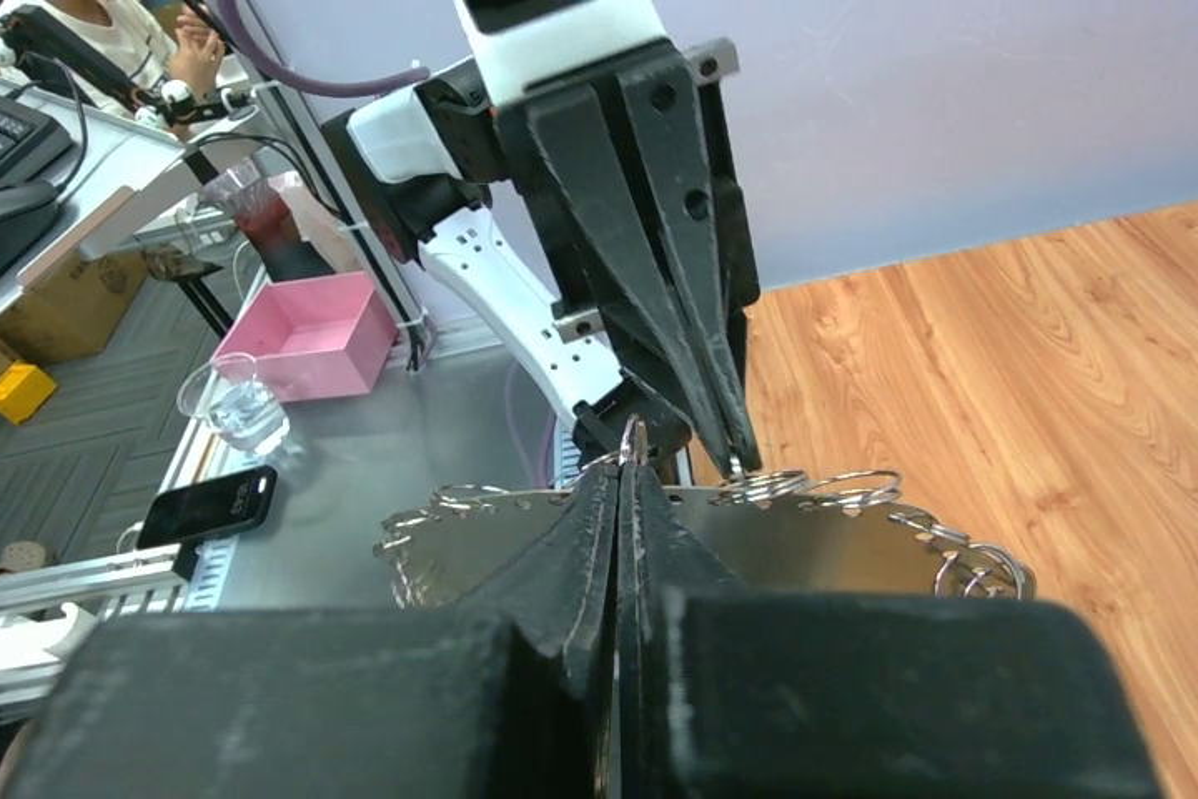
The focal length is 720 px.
What does the pink box seen at (x=315, y=328) measure across?
20.3 cm

In terms of distance to the camera, which is greater: the pink box seen at (x=315, y=328) or the phone seen at (x=212, y=508)?
The pink box

